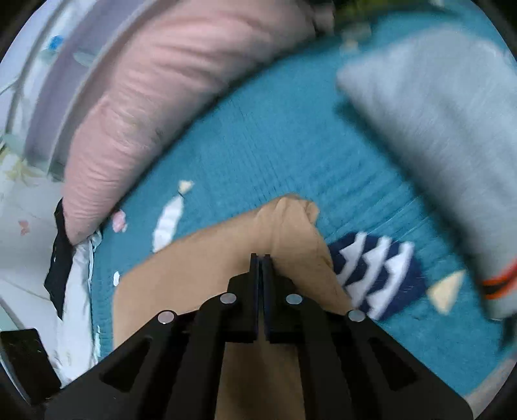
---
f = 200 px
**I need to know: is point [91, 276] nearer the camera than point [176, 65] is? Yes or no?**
no

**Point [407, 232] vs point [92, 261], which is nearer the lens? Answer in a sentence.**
Checking point [407, 232] against point [92, 261], the one with less depth is point [407, 232].

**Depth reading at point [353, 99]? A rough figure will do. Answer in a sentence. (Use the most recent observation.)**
Along the camera's viewing axis, point [353, 99] is 7 inches out.

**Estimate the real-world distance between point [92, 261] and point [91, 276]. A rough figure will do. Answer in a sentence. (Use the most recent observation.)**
Point [91, 276] lies at a distance from point [92, 261] of about 2 inches.

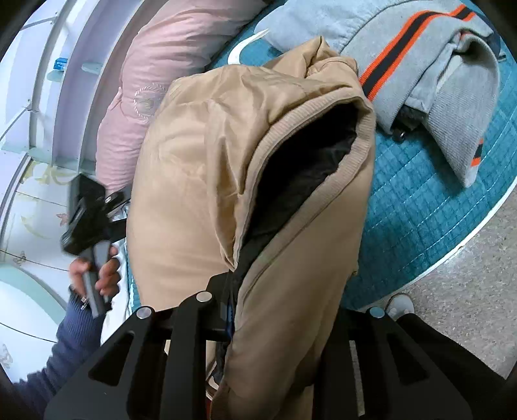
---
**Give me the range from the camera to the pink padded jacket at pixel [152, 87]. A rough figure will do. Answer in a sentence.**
The scene depth at the pink padded jacket at pixel [152, 87] is 16 inches.

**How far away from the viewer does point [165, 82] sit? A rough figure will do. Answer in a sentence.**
The scene depth at point [165, 82] is 16 inches.

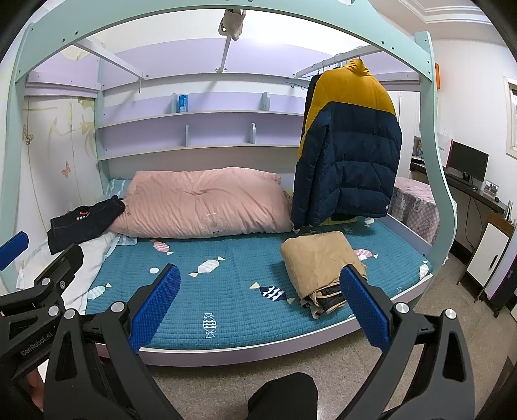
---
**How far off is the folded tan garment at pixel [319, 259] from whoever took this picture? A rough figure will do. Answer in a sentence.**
The folded tan garment at pixel [319, 259] sits 26 inches from the camera.

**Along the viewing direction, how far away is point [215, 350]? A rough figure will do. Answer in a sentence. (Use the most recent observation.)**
The z-distance from the camera to point [215, 350] is 20 inches.

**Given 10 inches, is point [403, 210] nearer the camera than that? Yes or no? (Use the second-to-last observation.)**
yes

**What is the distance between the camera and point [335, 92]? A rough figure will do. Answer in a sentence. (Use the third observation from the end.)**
Point [335, 92] lies at roughly 9 inches from the camera.

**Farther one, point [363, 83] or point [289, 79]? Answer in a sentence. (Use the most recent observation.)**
Comparing point [363, 83] with point [289, 79], the object at greater depth is point [289, 79].

